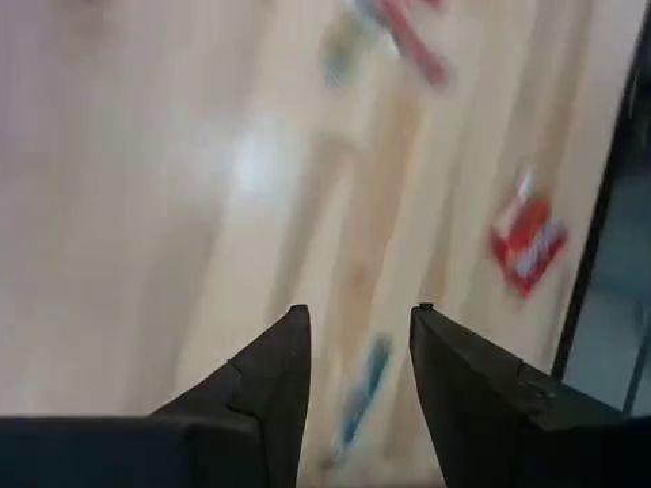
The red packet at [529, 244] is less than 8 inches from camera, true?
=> no
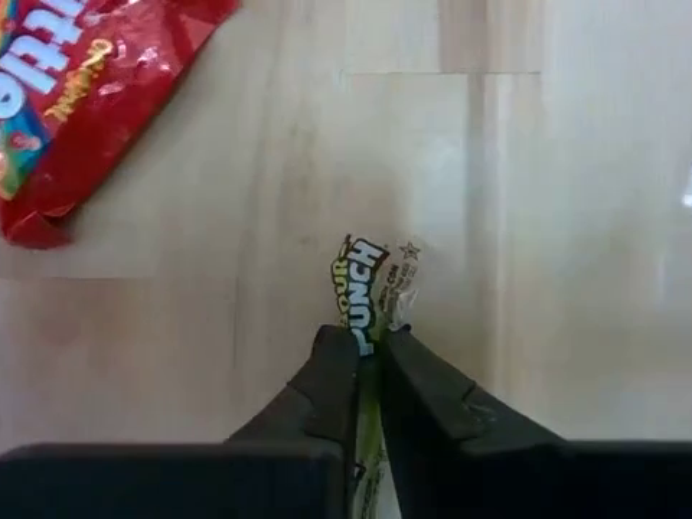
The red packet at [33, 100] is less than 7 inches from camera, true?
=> yes
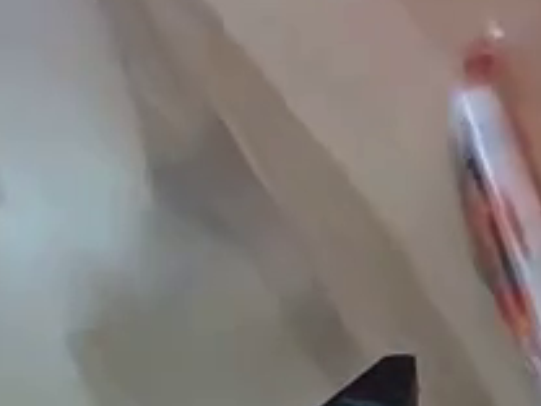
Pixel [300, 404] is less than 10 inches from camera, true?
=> yes
